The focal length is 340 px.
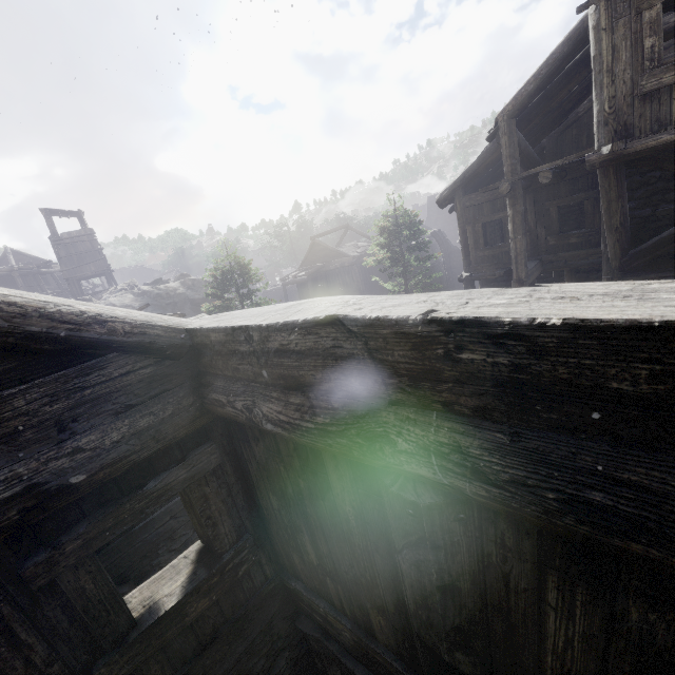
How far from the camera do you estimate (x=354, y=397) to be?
5.02ft

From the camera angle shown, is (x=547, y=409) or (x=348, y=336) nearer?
(x=547, y=409)

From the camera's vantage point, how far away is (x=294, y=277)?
34625mm

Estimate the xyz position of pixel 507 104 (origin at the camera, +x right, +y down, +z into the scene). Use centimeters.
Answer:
(448, -612, 888)

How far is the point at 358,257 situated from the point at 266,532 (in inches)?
1156

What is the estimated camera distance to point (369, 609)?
8.61ft

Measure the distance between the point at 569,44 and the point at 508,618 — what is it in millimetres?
11145

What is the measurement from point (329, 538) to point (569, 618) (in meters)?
1.59

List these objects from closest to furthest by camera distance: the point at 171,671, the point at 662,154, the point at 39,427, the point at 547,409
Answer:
the point at 547,409 → the point at 39,427 → the point at 171,671 → the point at 662,154

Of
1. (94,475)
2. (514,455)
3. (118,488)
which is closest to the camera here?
(514,455)

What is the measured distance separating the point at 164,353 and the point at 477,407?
7.16ft

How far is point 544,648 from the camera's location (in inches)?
61.7

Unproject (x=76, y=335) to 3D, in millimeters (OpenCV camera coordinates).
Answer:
(-1612, -10, 2084)

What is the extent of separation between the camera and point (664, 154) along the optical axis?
6.25m

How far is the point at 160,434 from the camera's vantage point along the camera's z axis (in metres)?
2.52

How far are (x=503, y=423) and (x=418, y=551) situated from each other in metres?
0.94

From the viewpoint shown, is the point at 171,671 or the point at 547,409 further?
the point at 171,671

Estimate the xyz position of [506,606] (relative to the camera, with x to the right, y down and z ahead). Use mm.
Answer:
(810, 1289, 1614)

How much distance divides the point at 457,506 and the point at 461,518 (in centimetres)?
7

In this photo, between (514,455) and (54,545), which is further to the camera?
(54,545)

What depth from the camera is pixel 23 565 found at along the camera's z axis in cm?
203

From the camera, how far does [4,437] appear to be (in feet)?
6.21

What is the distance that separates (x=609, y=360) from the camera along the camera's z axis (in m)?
0.86
